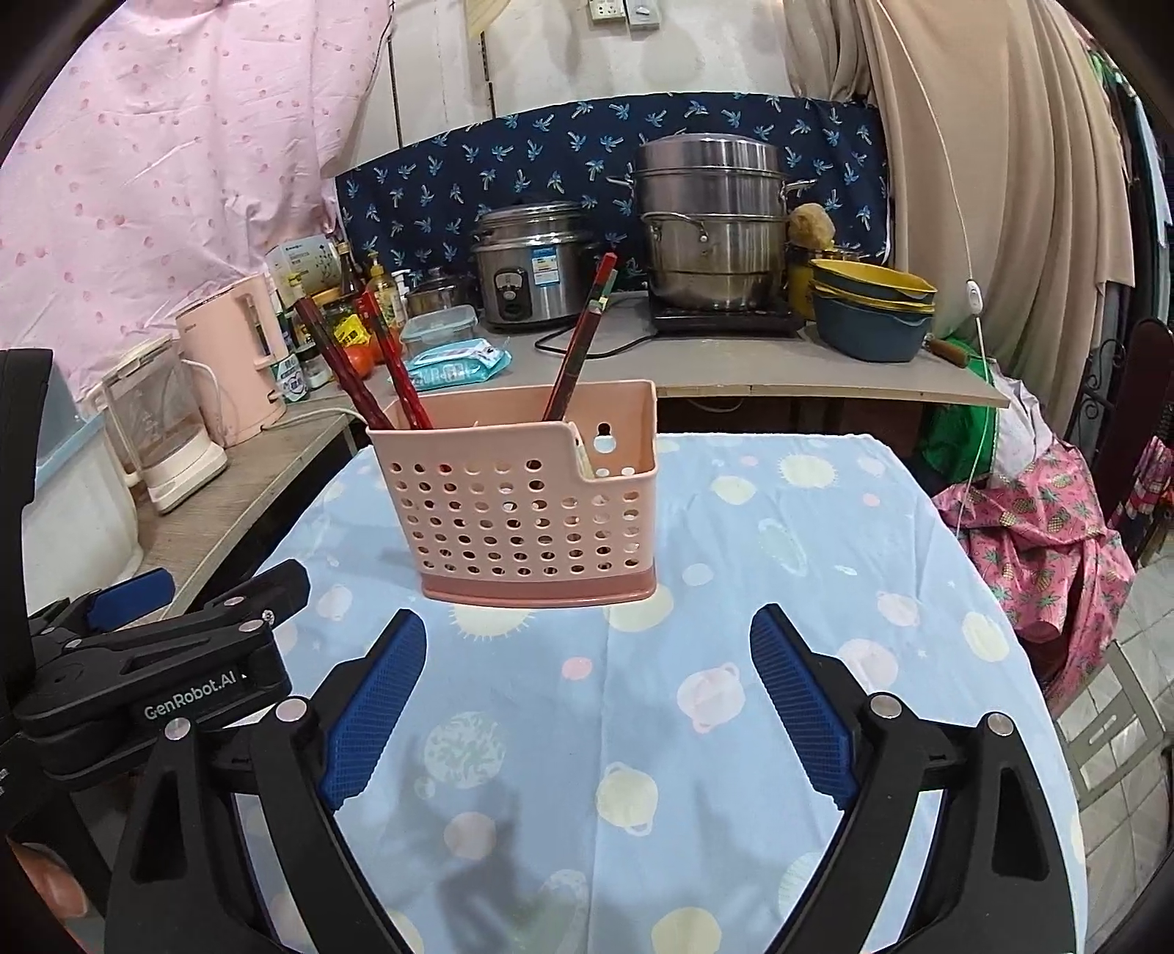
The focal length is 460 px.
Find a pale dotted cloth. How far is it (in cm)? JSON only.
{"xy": [601, 776], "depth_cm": 21.6}
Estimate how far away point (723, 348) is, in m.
0.697
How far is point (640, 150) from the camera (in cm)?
63.2
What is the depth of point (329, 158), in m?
0.809
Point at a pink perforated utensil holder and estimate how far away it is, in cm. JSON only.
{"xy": [503, 521], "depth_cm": 28.8}
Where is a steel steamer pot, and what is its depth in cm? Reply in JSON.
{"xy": [706, 190], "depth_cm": 59.5}
